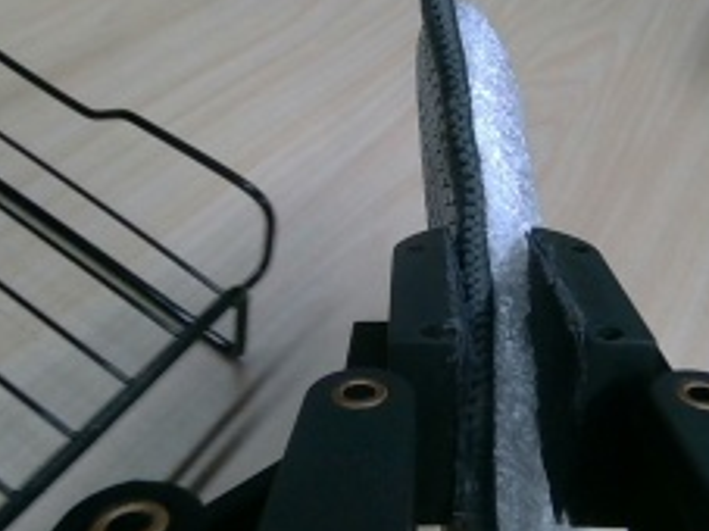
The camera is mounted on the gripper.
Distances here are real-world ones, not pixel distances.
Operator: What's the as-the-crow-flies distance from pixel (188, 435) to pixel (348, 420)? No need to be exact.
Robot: 15 centimetres.
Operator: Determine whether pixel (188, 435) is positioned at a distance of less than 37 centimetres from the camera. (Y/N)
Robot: Y.
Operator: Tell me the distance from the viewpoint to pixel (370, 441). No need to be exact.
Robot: 7 centimetres.
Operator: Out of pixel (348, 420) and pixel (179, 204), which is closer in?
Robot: Pixel (348, 420).
